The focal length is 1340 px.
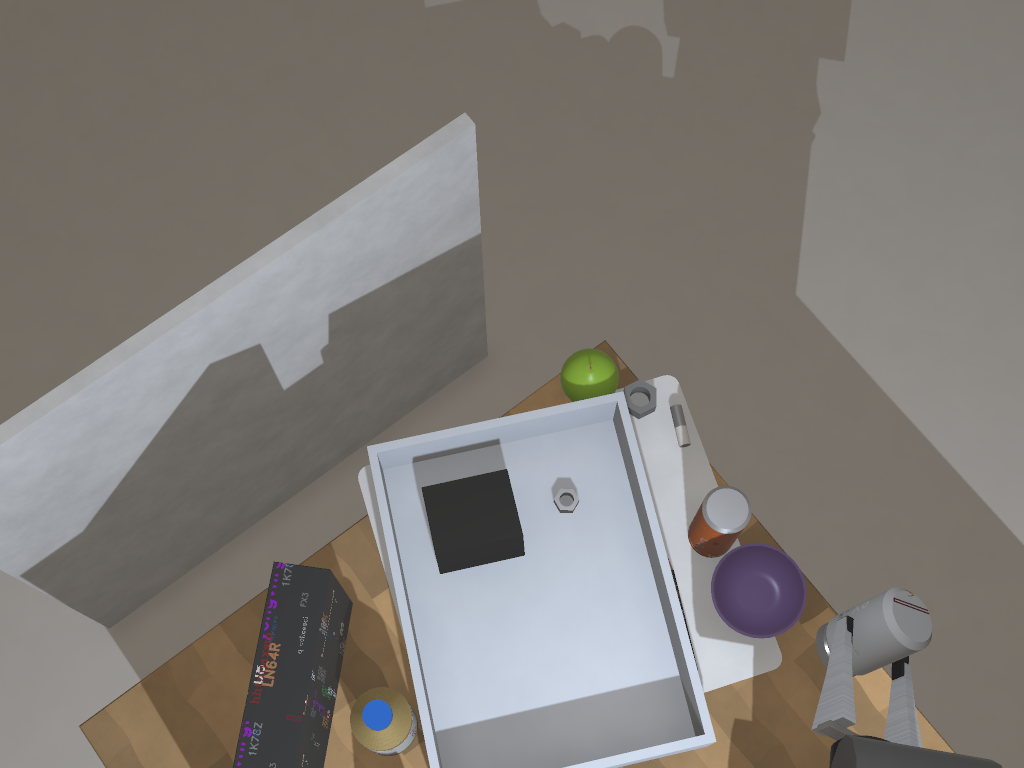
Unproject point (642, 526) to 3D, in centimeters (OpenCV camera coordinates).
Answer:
(15.1, 16.5, 155.1)

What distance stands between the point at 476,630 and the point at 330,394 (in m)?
0.582

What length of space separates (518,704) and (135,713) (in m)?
0.428

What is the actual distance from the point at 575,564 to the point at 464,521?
148 mm

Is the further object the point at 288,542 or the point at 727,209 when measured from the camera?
the point at 727,209

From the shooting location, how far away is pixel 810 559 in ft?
7.289

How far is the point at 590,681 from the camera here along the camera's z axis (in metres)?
1.508

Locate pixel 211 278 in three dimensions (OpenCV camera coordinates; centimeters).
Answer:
(-53.5, -18.8, 238.9)

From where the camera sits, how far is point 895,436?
2291mm

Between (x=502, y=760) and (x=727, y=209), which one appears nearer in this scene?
(x=502, y=760)

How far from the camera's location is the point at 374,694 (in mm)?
1403

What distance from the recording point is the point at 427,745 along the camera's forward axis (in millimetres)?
1416

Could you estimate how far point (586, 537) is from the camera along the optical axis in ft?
5.122

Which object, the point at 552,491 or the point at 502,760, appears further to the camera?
the point at 552,491

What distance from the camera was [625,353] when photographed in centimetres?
234.1

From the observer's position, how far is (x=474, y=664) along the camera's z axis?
4.967 ft

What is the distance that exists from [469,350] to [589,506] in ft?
2.375
